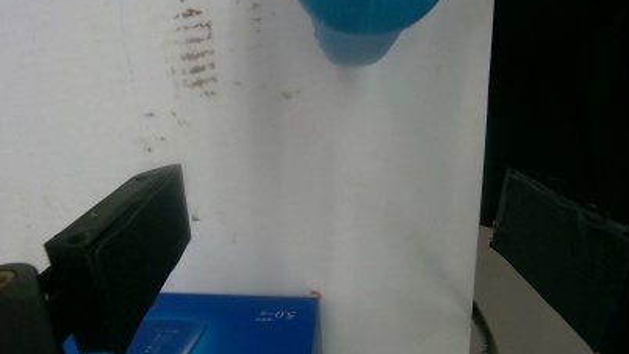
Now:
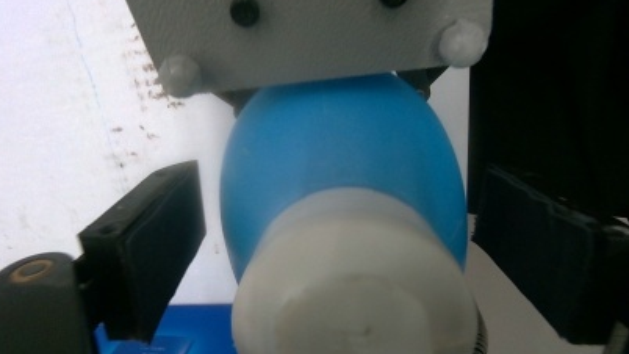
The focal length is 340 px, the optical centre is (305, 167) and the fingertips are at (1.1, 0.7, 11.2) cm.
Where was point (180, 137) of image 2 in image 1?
[210, 125]
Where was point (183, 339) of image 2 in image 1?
[196, 324]
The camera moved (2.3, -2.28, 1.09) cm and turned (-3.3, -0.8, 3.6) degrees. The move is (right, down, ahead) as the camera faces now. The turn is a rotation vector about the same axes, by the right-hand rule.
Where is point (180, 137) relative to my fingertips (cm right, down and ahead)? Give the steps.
In image 1: (210, 125)
Lens distortion: small
With the camera's turn undone = (210, 125) rotated by (3.3, 0.8, -3.6) degrees = (211, 111)
Disparity in x = 211 − 180 = 31 px
Pixels from centre = 211 − 305 = -94 px
Depth = (focal length × move right − pixels from centre × move ahead) / disparity = (340 × 2.3 − (-94) × 1.09) / 31 = (782 − (-102.46)) / 31 = 884.46 / 31 = 28.5 cm
Right of the camera = (x − centre x) × depth / focal length = (180 − 305) × 28.5 / 340 = -10.5 cm
Down from the camera = (y − centre y) × depth / focal length = (137 − 167) × 28.5 / 340 = -2.5 cm
From the fingertips = (right, down, depth) − fingertips = (-10.5, -2.5, 28.5) − (1.1, 0.7, 11.2) = (-11.6, -3.2, 17.3) cm
Between the fingers? no
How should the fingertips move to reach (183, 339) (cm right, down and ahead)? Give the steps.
In image 1: (196, 324)
Lens distortion: small
With the camera's turn undone = (196, 324) rotated by (3.3, 0.8, -3.6) degrees = (213, 306)
Disparity in y = 306 − 339 = -33 px
Pixels from centre = 306 − 167 = 139 px
Depth = (focal length × move down − pixels from centre × move ahead) / disparity = (340 × (-2.28) − 139 × 1.09) / (-33) = (-775.2 − 151.51) / (-33) = -926.71 / (-33) = 28.1 cm
Right of the camera ≈ -10.1 cm
Down from the camera ≈ 14.4 cm
From the fingertips = (right, down, depth) − fingertips = (-10.1, 14.4, 28.1) − (1.1, 0.7, 11.2) = (-11.2, 13.7, 16.9) cm
Between the fingers? no
